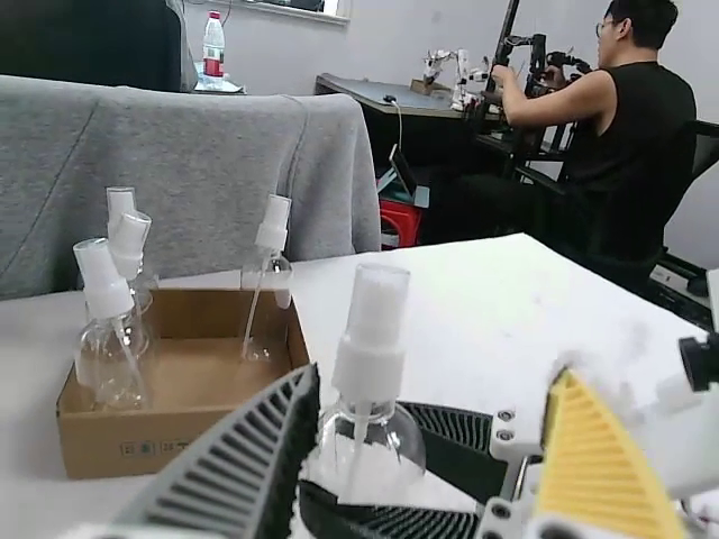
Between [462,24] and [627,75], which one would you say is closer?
[627,75]

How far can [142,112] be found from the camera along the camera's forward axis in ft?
1.823

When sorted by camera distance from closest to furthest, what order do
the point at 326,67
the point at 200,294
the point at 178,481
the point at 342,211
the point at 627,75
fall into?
1. the point at 178,481
2. the point at 200,294
3. the point at 342,211
4. the point at 627,75
5. the point at 326,67

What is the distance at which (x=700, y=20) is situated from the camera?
2.494 m

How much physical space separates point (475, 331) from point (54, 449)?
0.480m

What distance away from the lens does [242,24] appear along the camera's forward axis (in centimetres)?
252.5

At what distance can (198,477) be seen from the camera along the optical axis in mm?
86

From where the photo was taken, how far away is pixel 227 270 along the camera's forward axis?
0.698 meters

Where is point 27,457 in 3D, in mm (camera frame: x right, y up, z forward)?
(-249, -139, 378)

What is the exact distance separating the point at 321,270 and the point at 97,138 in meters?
0.345

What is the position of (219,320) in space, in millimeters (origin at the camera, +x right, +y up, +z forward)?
(-153, -53, 545)

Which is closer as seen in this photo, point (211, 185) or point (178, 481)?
point (178, 481)

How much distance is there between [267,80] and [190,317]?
243.8cm

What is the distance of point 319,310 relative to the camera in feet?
2.194

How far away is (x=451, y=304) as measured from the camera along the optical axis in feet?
2.379

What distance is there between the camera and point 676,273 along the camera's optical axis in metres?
1.775

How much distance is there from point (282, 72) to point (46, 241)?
2384 mm

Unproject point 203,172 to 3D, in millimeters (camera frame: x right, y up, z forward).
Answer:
(-194, 121, 624)

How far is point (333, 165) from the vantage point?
28.74 inches

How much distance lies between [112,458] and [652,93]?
1564 mm

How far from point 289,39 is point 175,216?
2.332 m

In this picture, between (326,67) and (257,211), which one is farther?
(326,67)

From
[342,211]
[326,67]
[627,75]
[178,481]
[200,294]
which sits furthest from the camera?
[326,67]
